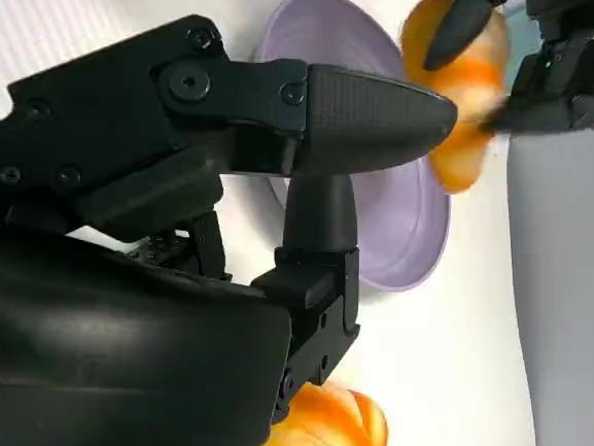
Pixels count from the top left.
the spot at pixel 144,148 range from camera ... 62 mm.
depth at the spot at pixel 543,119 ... 186 mm.
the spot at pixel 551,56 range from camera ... 190 mm.
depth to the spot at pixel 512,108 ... 193 mm.
